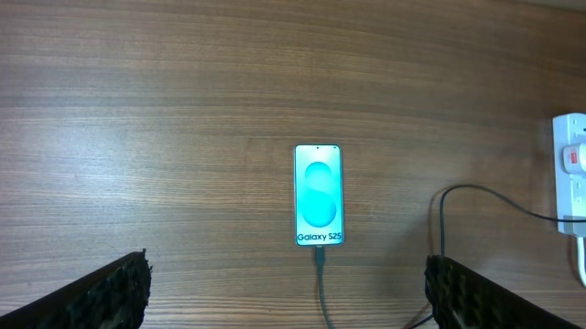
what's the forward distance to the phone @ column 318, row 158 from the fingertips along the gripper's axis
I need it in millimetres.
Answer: The phone @ column 318, row 158 is 326 mm ahead.
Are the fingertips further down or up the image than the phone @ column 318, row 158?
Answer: In the image, the fingertips appear further down.
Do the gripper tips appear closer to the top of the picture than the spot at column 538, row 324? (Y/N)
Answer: Y.
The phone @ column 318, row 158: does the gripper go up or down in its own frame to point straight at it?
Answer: Shift down.
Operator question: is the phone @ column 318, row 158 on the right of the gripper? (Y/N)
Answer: Y
